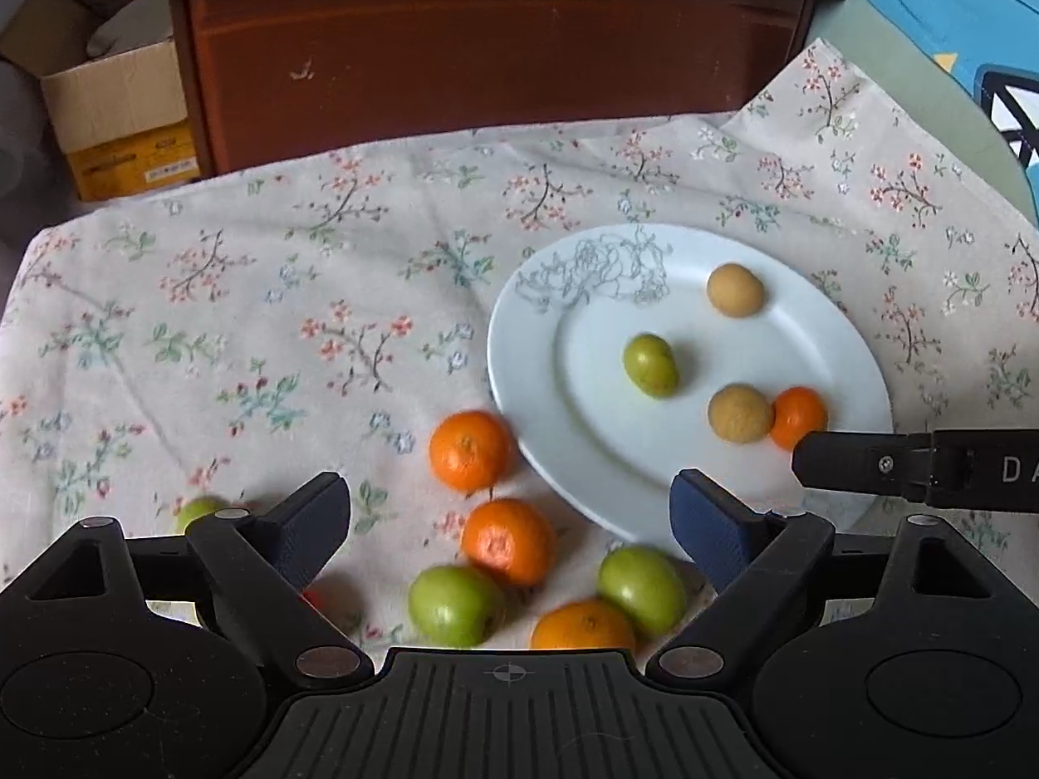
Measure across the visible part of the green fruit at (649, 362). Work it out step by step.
True size ≈ 3.1 cm
Edges: (638, 335), (663, 398)
Size in pixels = √((663 - 638)² + (398 - 335)²) = 68 px
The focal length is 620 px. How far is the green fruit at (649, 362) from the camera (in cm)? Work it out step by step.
Depth = focal length × true size / size in pixels = 620 × 3.1 / 68 = 28.3 cm
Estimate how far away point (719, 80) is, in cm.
43.3
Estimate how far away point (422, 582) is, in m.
0.191
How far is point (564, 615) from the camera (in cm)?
18.7
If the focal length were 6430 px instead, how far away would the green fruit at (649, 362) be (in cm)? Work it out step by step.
Depth = focal length × true size / size in pixels = 6430 × 3.1 / 68 = 293.1 cm
